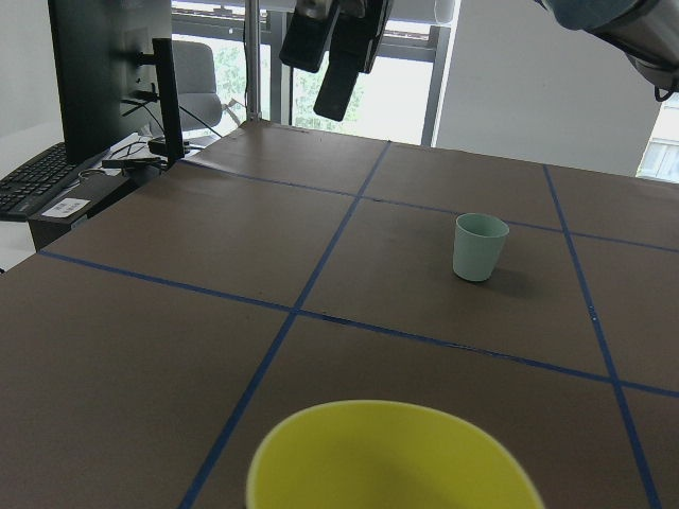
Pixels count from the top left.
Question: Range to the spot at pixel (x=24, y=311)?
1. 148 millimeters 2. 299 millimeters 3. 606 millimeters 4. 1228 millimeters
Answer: 3. 606 millimeters

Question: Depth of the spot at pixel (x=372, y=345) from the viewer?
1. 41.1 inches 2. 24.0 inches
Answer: 2. 24.0 inches

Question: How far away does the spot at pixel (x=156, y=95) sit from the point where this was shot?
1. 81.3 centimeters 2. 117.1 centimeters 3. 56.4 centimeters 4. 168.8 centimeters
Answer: 2. 117.1 centimeters

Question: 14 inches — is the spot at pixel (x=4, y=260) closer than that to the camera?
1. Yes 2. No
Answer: 2. No

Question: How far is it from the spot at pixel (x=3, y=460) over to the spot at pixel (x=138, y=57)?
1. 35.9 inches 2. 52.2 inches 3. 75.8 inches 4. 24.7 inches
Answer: 1. 35.9 inches

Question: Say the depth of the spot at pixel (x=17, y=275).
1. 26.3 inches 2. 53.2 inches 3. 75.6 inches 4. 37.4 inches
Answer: 1. 26.3 inches

